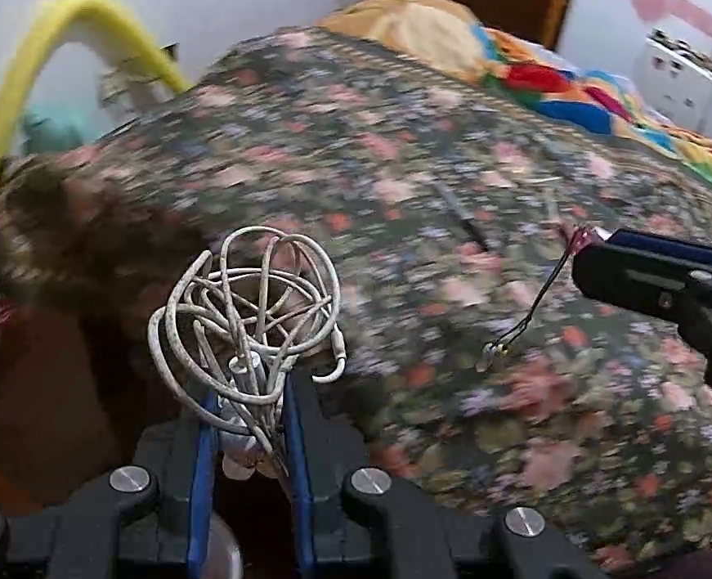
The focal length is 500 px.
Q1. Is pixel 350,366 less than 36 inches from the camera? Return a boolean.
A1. True

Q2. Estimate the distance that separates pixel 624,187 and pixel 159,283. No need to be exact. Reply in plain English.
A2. The distance is about 26 inches.

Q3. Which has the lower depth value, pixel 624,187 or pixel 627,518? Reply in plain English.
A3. Looks like pixel 627,518.

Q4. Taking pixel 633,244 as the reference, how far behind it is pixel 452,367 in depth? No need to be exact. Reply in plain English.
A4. About 11 inches further away.

